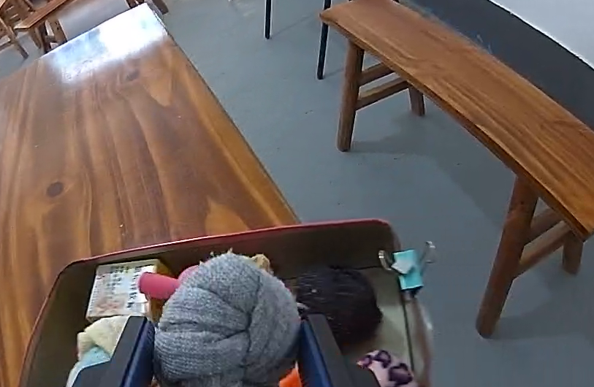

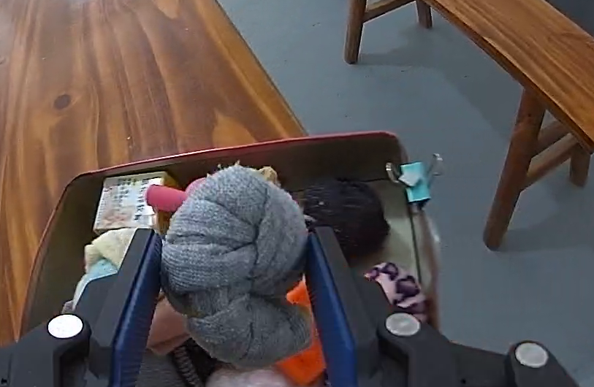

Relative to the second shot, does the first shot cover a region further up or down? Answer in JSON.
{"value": "up"}
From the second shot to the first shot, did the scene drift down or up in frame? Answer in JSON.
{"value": "down"}
